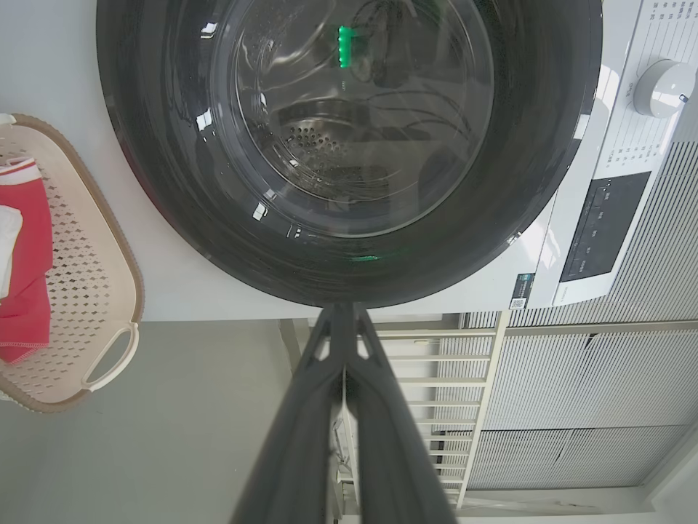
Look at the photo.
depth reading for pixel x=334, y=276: 486mm
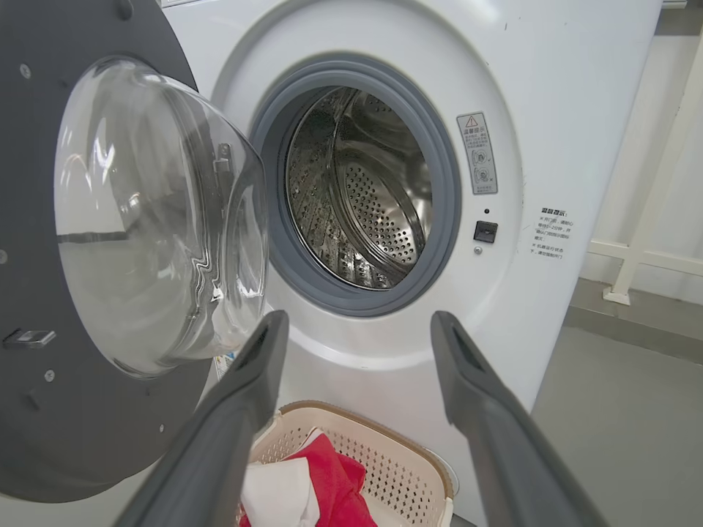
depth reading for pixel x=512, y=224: 387mm
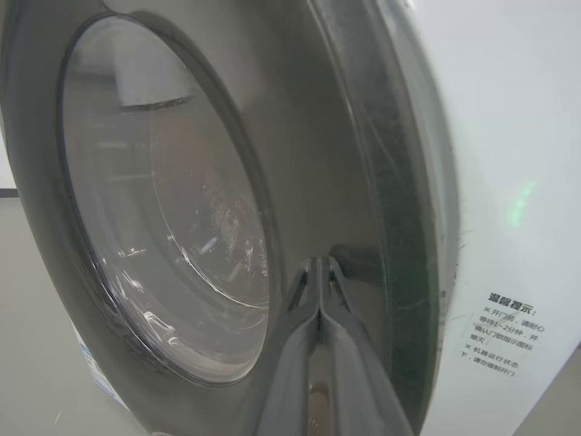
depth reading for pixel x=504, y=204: 151mm
